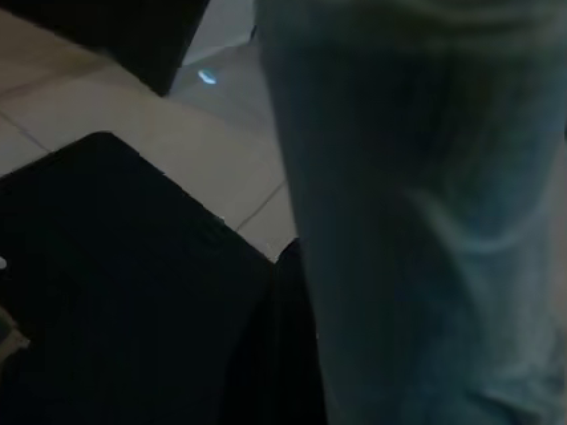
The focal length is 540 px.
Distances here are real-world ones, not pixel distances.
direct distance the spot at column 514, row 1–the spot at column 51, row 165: 1.04 metres
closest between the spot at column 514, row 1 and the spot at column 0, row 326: the spot at column 514, row 1
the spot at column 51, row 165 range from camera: 1.04 metres
